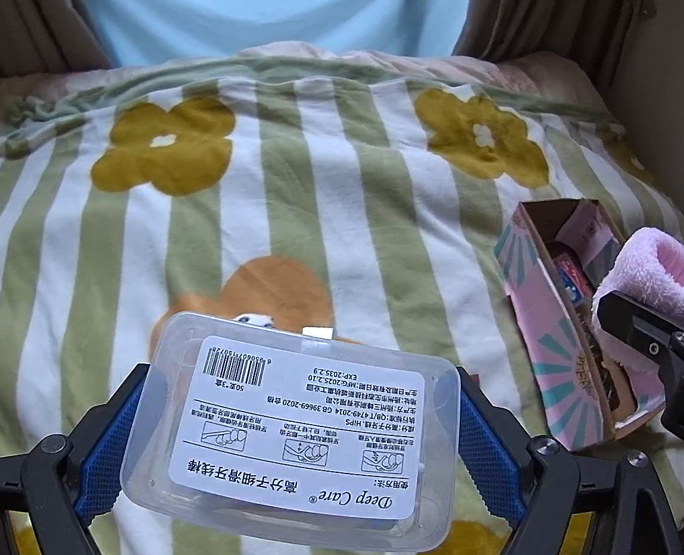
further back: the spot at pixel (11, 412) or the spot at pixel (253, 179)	the spot at pixel (253, 179)
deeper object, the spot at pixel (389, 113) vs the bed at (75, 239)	the spot at pixel (389, 113)
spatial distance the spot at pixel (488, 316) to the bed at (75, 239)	58.9 cm
